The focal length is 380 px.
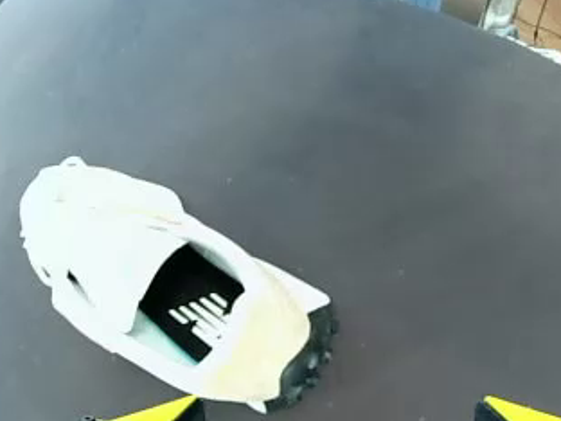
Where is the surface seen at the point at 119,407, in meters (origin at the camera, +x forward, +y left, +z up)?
(0.263, 0.139, -0.154)

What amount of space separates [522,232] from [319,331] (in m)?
0.172

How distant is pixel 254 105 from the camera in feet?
1.097

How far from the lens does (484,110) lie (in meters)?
0.291

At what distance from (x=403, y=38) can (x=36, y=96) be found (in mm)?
462

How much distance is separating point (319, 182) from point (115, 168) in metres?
0.197

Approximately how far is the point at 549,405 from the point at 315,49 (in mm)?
369

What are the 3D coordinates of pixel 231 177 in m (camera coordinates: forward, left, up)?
(0.312, 0.041, 0.028)

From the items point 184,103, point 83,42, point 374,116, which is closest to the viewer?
point 374,116

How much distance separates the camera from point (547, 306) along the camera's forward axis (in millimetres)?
224

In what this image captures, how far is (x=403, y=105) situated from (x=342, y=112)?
0.053 metres

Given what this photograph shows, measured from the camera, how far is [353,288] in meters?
0.260

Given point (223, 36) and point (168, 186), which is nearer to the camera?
point (168, 186)

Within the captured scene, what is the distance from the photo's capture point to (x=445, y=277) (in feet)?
0.817

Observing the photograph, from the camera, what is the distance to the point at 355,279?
0.262 meters

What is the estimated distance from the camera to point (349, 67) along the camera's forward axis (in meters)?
0.331

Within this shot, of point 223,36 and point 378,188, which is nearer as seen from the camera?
point 378,188

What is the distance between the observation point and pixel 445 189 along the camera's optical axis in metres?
0.272

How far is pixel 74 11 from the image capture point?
1.612ft

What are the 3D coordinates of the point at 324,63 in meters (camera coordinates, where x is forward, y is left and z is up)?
(0.337, -0.037, 0.138)

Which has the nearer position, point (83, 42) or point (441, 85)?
point (441, 85)

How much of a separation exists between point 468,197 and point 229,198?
18.8 centimetres

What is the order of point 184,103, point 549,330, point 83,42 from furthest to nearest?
1. point 83,42
2. point 184,103
3. point 549,330
